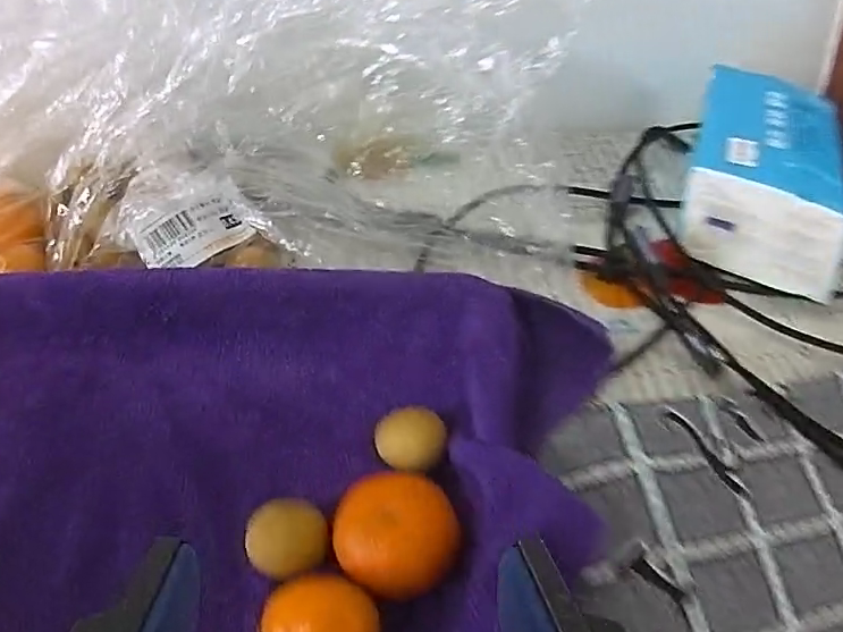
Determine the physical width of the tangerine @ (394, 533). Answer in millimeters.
42 mm
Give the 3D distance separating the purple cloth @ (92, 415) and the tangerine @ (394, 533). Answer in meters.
0.145 m
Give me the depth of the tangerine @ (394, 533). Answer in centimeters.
21.4 cm
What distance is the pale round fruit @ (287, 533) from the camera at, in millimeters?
224 mm
